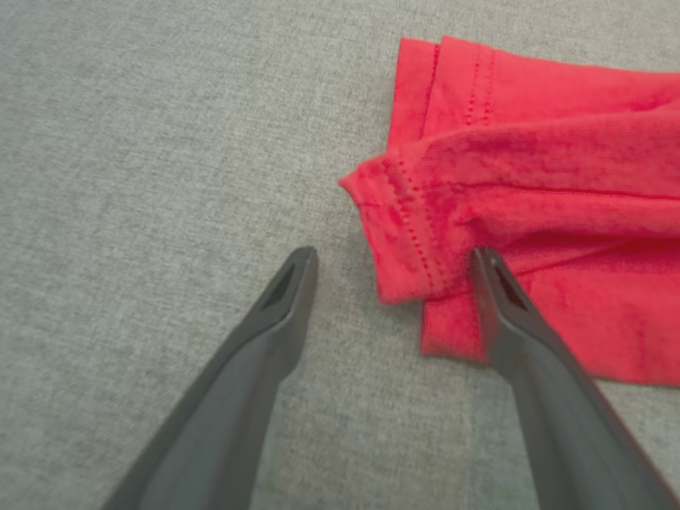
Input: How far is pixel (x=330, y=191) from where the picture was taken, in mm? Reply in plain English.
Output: Seen from the camera, pixel (x=330, y=191) lies at a depth of 118mm.
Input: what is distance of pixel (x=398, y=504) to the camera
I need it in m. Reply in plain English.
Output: Along the camera's viewing axis, pixel (x=398, y=504) is 0.087m out.
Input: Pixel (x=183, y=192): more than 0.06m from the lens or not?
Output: yep
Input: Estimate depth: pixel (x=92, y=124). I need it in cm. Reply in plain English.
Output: The distance from the camera to pixel (x=92, y=124) is 13.2cm.
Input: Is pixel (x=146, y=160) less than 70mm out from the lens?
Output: nope
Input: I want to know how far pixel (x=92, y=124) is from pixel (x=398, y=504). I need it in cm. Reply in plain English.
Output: The estimated distance from pixel (x=398, y=504) to pixel (x=92, y=124) is 14.3cm.
